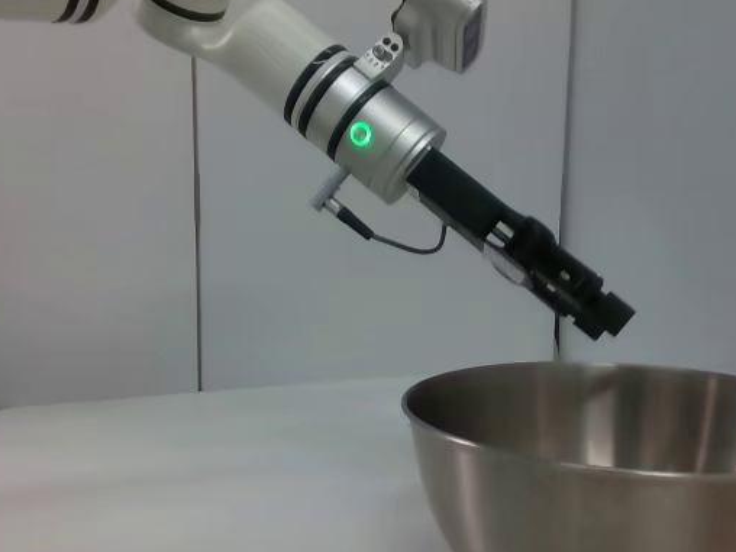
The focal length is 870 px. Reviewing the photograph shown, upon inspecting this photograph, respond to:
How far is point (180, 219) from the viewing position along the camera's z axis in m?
0.818

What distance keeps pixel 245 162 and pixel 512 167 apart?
11.49 inches

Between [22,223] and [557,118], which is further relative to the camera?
[557,118]

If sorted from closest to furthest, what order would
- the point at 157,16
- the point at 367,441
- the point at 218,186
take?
the point at 157,16
the point at 367,441
the point at 218,186

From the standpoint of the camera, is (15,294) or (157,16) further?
(15,294)

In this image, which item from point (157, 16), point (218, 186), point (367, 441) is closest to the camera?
point (157, 16)

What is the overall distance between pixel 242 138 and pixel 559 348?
0.428m

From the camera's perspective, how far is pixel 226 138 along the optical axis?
822mm

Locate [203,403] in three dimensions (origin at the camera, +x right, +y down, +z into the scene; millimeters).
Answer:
(-152, 118, 811)

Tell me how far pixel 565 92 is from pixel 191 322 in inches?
18.37

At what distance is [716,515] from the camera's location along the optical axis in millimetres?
351

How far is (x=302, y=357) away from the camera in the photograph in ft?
2.898

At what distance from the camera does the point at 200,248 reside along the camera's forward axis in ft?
2.722

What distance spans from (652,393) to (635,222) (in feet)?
1.215

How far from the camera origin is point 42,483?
23.12 inches

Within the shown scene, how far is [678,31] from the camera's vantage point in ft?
2.623

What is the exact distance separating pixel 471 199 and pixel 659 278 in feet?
1.277

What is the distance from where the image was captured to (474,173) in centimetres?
92.6

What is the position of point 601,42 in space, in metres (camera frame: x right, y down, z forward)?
(0.238, -0.237, 0.902)

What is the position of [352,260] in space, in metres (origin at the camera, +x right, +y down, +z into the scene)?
(-0.015, -0.016, 0.885)

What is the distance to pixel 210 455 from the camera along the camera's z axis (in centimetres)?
65.2

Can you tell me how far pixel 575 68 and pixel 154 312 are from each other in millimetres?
506
